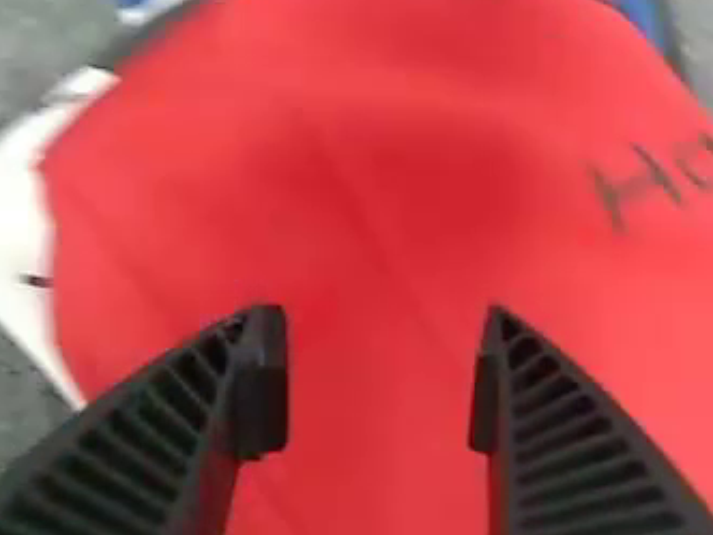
Question: Is it more than 90 mm from the camera to point <93, 207>?
Answer: yep

Question: distance camera the folded red shirt @ <467, 220>
Give it in millimetres. A rough figure will do.
Answer: 186 mm

Question: Give me the depth of point <709, 224>. Give it in millimetres. A rough figure will do.
Answer: 199 mm

